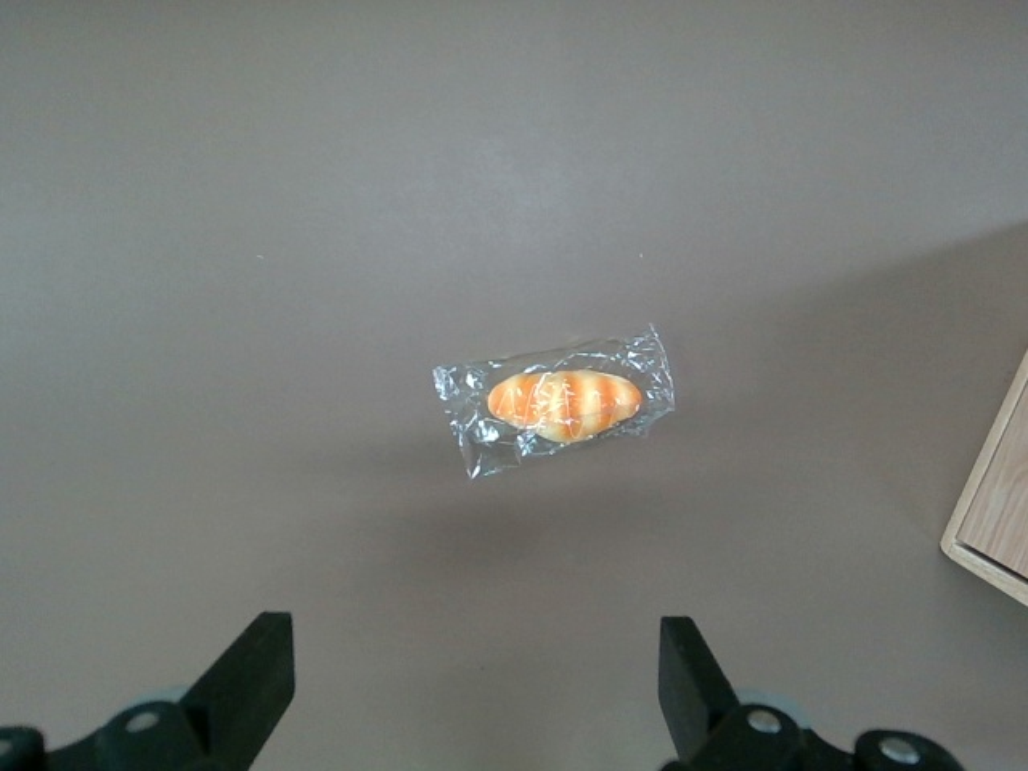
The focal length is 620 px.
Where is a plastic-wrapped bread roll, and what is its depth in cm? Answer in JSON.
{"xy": [566, 408], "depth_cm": 51.2}
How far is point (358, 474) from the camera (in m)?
0.56
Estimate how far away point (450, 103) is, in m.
0.51
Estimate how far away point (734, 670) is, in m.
0.59
